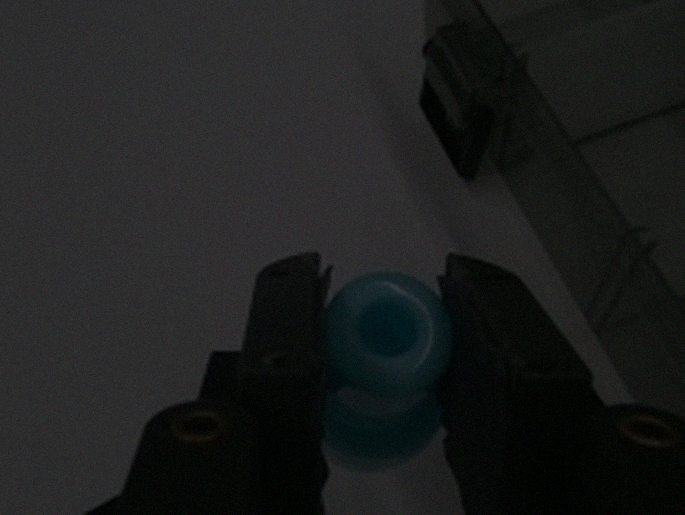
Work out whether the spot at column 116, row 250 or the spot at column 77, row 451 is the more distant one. the spot at column 116, row 250
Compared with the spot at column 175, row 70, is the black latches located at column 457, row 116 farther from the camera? nope
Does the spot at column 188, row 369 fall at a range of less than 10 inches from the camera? yep
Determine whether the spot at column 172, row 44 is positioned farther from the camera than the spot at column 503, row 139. yep
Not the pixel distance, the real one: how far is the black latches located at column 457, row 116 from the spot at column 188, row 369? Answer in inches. 3 inches
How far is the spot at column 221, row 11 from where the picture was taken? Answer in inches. 9 inches
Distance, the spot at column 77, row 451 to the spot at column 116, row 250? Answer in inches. 2 inches
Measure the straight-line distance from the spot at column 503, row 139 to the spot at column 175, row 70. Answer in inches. 4 inches
